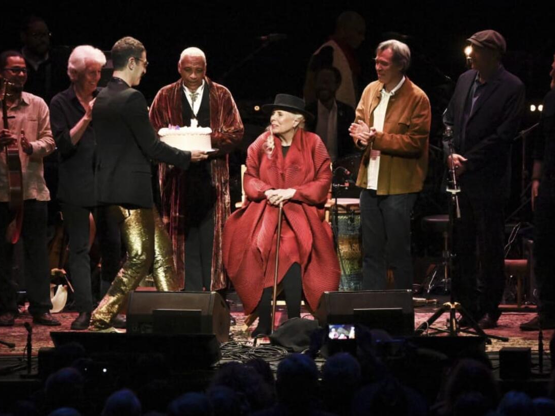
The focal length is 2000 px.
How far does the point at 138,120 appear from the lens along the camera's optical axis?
1346 centimetres

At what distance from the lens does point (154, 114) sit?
1590 centimetres

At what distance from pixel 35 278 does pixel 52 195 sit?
13.2ft

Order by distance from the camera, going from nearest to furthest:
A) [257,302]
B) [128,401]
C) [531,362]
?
[128,401]
[531,362]
[257,302]

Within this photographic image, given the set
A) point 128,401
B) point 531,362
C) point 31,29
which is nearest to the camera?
point 128,401

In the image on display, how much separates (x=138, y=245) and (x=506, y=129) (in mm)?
2919

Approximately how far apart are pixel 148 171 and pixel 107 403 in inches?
236

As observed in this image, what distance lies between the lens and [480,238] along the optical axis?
1482 centimetres

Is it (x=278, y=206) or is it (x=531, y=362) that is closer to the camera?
(x=531, y=362)

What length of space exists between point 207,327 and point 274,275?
169 centimetres

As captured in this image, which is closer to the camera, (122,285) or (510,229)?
(122,285)

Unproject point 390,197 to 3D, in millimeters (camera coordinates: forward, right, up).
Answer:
(14763, 830, 79)

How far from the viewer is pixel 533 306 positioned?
1732cm

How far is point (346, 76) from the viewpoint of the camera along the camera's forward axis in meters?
20.7

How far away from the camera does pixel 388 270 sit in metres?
17.6

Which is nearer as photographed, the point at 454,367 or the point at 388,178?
the point at 454,367

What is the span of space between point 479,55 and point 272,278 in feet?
7.43

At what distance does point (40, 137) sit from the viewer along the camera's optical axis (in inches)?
623

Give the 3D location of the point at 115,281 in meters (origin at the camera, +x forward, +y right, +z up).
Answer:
(13.68, -1.11, -0.50)

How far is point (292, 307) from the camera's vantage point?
1439 cm

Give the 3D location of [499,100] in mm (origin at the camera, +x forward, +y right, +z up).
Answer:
(14660, 1622, 791)

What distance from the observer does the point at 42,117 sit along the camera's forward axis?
1587 centimetres

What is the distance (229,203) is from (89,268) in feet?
4.00
